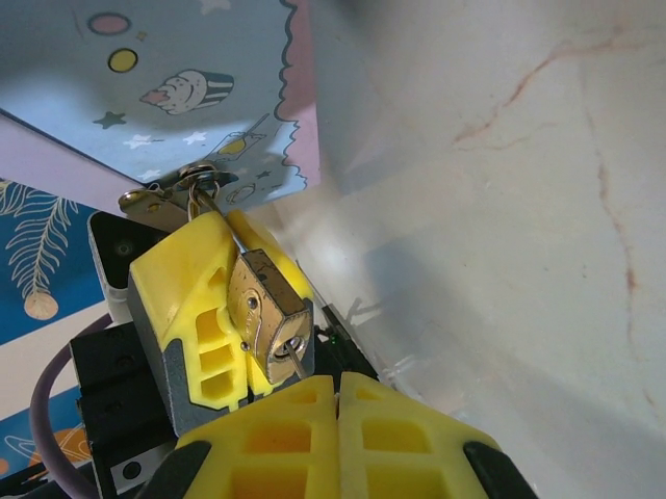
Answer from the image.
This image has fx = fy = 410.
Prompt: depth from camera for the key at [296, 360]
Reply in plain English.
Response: Measured from the camera, the key at [296, 360] is 113mm away.

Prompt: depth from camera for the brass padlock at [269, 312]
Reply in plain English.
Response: Measured from the camera, the brass padlock at [269, 312] is 105mm away.

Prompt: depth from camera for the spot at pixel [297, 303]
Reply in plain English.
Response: Measured from the camera, the spot at pixel [297, 303] is 105mm away.

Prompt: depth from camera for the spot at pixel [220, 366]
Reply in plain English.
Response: Measured from the camera, the spot at pixel [220, 366] is 128mm away.

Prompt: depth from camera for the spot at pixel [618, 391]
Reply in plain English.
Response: Measured from the camera, the spot at pixel [618, 391] is 73mm away.

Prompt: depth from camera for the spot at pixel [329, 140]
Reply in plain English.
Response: Measured from the camera, the spot at pixel [329, 140] is 191mm away.

